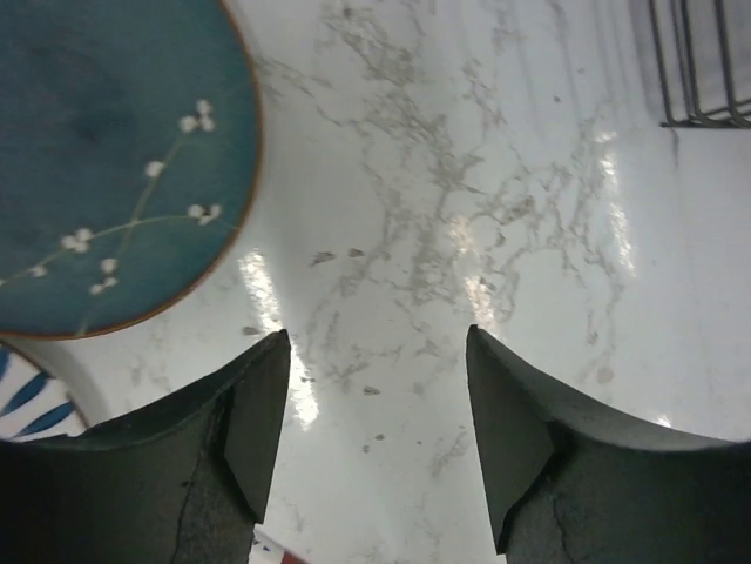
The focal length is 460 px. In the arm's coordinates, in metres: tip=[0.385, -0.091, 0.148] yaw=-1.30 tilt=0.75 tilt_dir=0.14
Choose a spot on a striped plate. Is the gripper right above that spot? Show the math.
Striped plate: at (21, 394)
Where the gripper would land: (353, 284)
Gap right in the image: about -0.189 m
Gap up in the image: about -0.057 m
Image right, in the arm's axes = (cos(yaw), sin(yaw)) = (cos(-1.30), sin(-1.30)) = (0.267, -0.964)
Image up, in the arm's axes = (-sin(yaw), cos(yaw)) = (0.964, 0.267)
Move = gap right * image right + gap up * image up = -0.189 * (0.267, -0.964) + (-0.057) * (0.964, 0.267) = (-0.105, 0.167) m
Target = tip + move = (0.385, -0.091) + (-0.105, 0.167) = (0.280, 0.076) m
Length of the move = sqrt((-0.105)^2 + 0.167^2) = 0.197 m
Lined up (within 0.02 m)? 0.197 >= 0.02, so no
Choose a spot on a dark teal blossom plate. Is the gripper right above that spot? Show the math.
Dark teal blossom plate: at (106, 153)
Where the gripper would land: (353, 284)
Gap right in the image: about -0.132 m
Gap up in the image: about 0.075 m
Image right, in the arm's axes = (cos(yaw), sin(yaw)) = (cos(-1.30), sin(-1.30)) = (0.267, -0.964)
Image up, in the arm's axes = (-sin(yaw), cos(yaw)) = (0.964, 0.267)
Move = gap right * image right + gap up * image up = -0.132 * (0.267, -0.964) + 0.075 * (0.964, 0.267) = (0.037, 0.147) m
Target = tip + move = (0.385, -0.091) + (0.037, 0.147) = (0.422, 0.056) m
Length of the move = sqrt(0.037^2 + 0.147^2) = 0.152 m
Lined up (within 0.02 m)? 0.152 >= 0.02, so no
